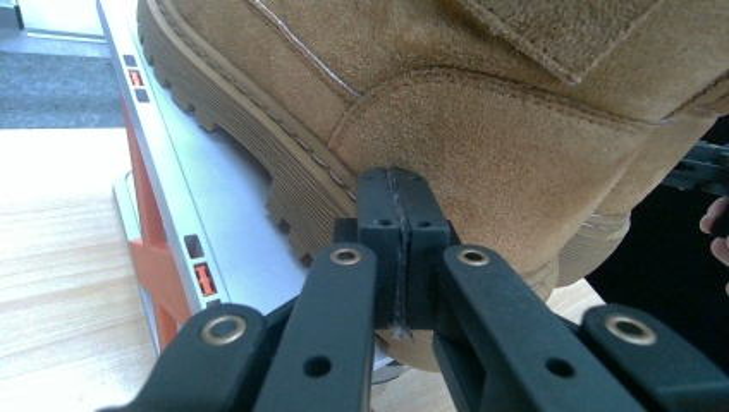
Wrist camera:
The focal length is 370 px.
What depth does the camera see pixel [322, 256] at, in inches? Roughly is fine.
I'd say 3 in.
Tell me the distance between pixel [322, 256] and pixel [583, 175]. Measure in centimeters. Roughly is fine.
Approximately 9 cm.
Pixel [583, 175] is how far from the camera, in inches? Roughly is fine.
It's roughly 5 in from the lens.
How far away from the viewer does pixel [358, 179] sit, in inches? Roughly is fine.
Roughly 4 in from the viewpoint.
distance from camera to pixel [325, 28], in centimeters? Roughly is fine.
Close to 12 cm.
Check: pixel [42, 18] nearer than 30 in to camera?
No.
